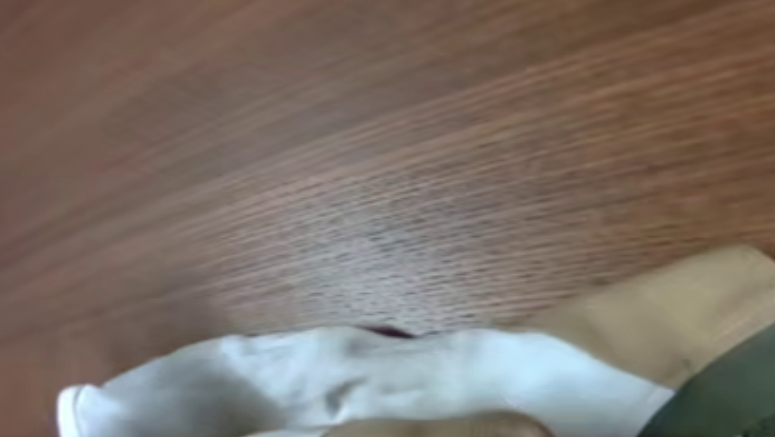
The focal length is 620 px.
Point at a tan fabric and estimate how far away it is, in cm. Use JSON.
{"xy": [665, 320], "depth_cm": 15.2}
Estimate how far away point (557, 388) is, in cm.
15.9
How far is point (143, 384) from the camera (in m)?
0.252
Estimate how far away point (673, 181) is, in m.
0.161
